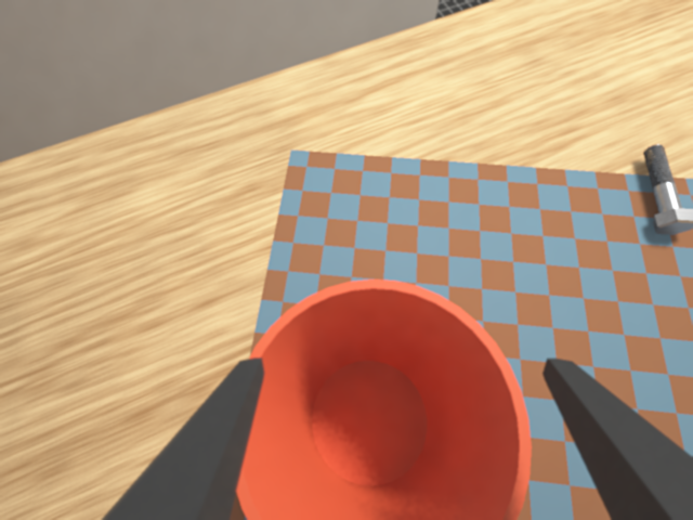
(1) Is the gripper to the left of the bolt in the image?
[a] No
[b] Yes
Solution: b
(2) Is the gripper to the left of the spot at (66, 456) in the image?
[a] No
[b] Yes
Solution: a
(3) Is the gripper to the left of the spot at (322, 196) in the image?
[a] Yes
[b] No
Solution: b
